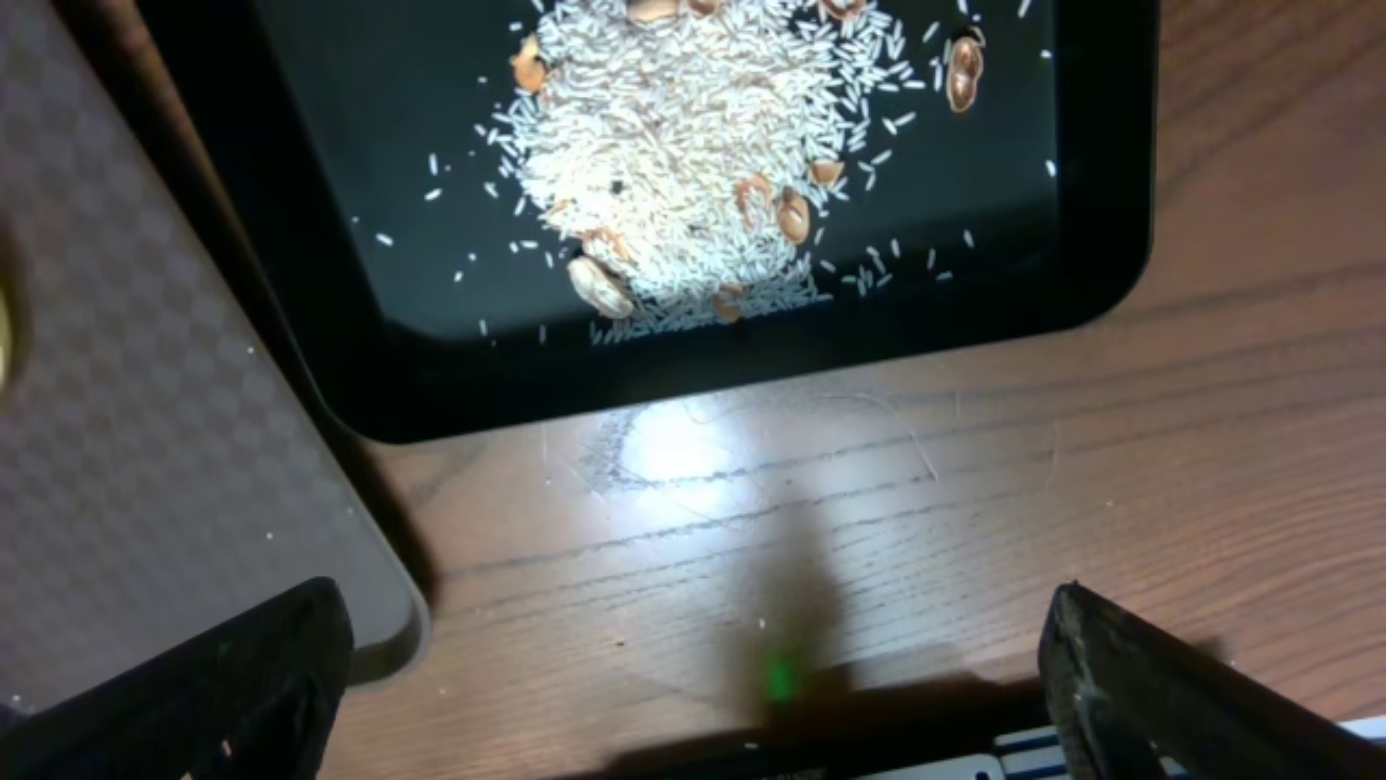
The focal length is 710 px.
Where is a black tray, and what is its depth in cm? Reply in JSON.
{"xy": [756, 356], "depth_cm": 25.4}
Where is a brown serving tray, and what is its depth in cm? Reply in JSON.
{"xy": [131, 434], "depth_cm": 30.2}
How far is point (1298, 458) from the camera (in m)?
0.275
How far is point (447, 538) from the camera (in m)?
0.318
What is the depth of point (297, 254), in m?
0.242
